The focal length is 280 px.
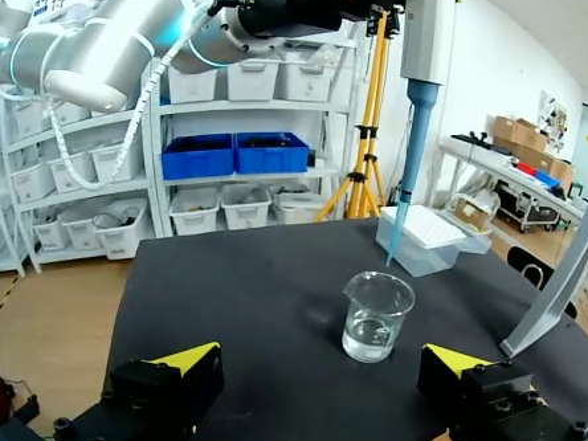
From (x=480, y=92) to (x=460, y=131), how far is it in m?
0.564

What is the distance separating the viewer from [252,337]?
11.74 inches

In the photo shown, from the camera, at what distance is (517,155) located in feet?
7.557

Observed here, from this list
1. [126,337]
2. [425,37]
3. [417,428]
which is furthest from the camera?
[126,337]

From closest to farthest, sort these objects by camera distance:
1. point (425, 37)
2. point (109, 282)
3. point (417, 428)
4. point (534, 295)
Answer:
point (425, 37)
point (417, 428)
point (534, 295)
point (109, 282)

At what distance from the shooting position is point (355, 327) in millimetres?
253

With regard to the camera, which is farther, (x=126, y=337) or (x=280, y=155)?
(x=280, y=155)

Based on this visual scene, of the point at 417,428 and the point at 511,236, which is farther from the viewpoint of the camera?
the point at 511,236

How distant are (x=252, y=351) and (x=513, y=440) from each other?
0.280 m

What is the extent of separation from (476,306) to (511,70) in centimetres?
362.7

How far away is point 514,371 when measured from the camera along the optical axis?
0.058m

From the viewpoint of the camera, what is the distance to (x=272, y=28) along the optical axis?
8.05 inches

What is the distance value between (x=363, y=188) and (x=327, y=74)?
72.3cm

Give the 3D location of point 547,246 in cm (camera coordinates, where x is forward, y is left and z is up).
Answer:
(210.7, -274.9, -20.4)

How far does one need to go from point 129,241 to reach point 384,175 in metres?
2.164

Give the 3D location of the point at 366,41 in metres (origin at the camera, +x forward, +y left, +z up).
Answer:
(1.371, -0.388, 1.072)

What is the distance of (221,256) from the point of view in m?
0.444

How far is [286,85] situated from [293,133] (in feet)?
2.287

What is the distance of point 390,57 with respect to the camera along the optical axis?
1.986 m

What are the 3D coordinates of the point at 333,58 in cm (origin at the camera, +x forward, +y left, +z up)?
(131.9, -18.5, 87.8)

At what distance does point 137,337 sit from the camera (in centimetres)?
27.9

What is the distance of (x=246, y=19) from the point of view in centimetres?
21.2

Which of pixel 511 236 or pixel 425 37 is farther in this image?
pixel 511 236
